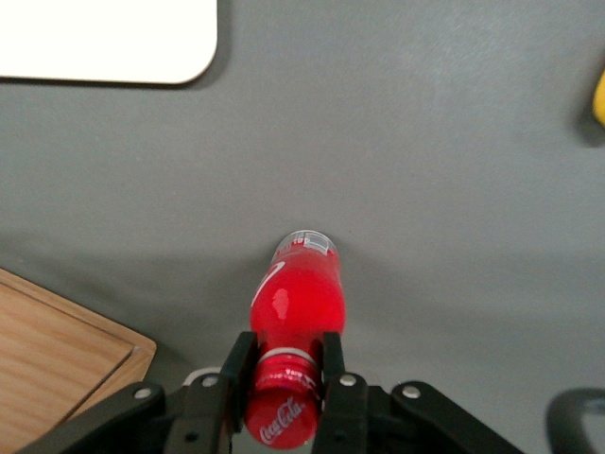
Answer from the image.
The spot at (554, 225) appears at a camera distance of 307 millimeters.
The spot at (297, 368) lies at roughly 127 millimeters from the camera.
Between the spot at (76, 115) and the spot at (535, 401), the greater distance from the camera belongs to the spot at (535, 401).
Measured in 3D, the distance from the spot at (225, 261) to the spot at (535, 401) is 321 millimeters.
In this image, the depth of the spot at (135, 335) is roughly 319 millimeters.
